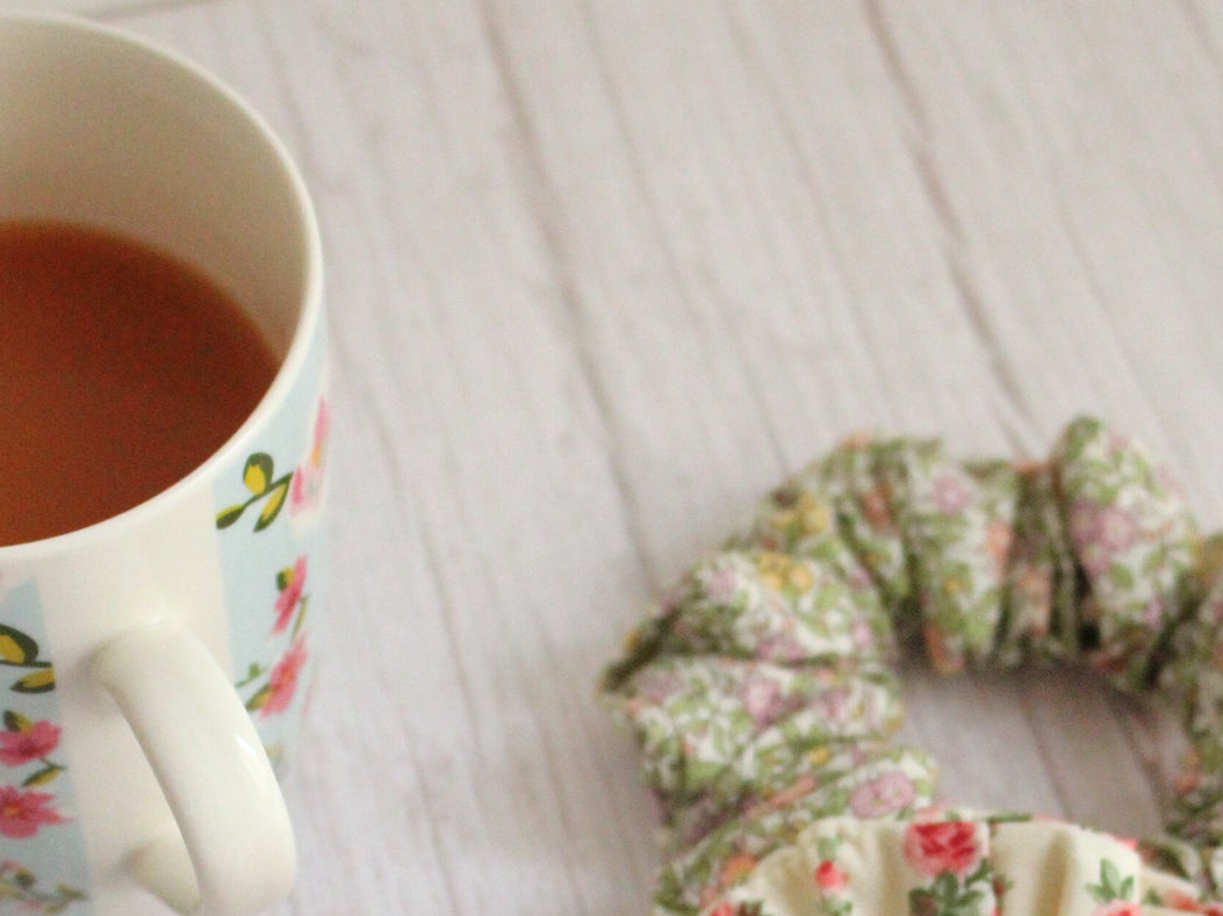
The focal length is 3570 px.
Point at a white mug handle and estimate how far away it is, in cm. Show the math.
Position in the image: (200, 777)
Edges: (146, 621), (245, 915)
Apparent size = √((245 - 146)² + (915 - 621)²) = 310 px
Physical size ≈ 4.2 cm
Depth = focal length × physical size / apparent size = 3570 × 4.2 / 310 = 48.4 cm
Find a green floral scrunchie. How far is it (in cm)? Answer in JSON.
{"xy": [1020, 593], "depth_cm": 59.8}
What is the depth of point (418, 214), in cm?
65.3
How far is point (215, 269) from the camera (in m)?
0.530
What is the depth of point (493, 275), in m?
0.648
